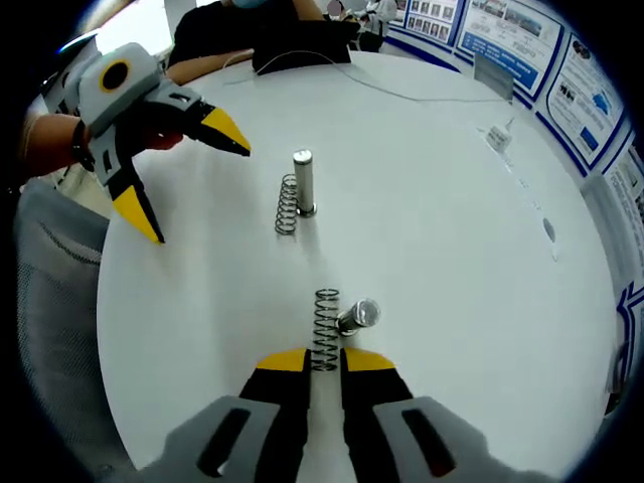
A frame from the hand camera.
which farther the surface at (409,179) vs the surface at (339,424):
surface at (409,179)
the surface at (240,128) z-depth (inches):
8.7
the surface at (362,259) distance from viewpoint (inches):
6.0
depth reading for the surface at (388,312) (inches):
5.4
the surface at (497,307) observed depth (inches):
5.4
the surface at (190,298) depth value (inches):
5.3
